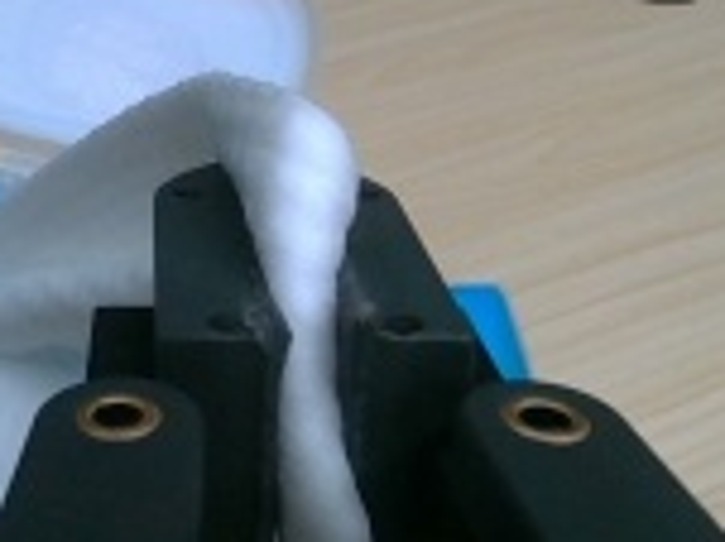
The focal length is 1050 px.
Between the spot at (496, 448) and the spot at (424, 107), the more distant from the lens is the spot at (424, 107).
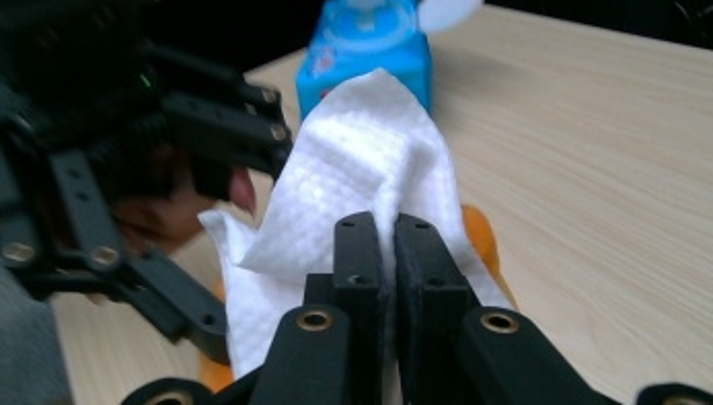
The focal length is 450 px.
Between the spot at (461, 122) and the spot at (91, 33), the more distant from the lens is the spot at (461, 122).
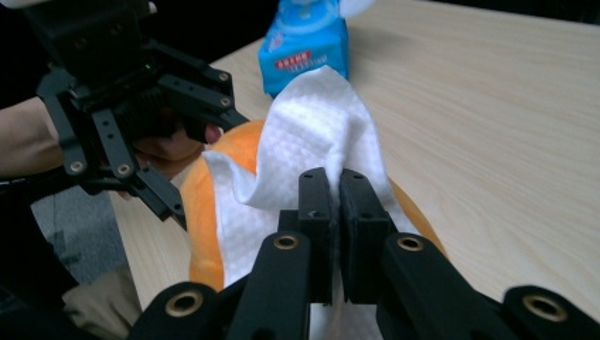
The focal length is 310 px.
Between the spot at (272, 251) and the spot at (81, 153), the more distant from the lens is the spot at (81, 153).
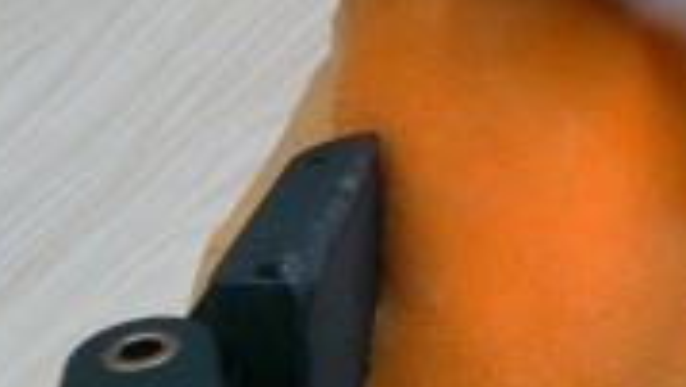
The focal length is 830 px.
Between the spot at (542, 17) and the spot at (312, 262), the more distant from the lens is the spot at (542, 17).
